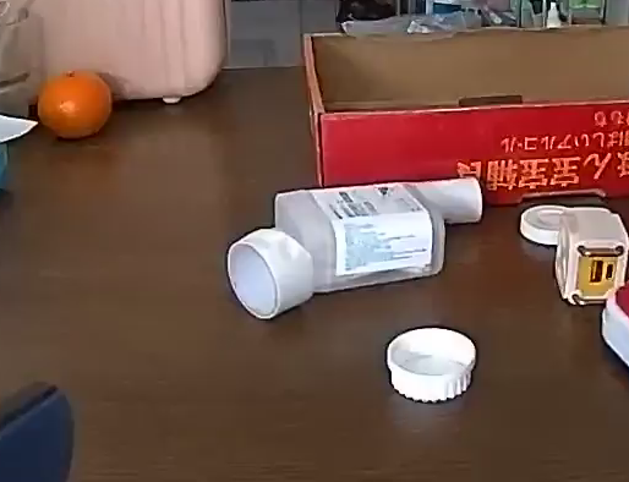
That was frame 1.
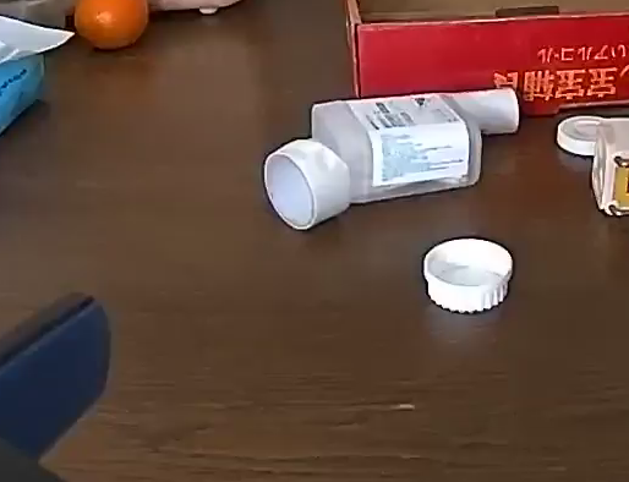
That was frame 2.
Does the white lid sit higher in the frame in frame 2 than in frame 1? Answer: yes
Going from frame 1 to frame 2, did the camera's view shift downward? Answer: yes
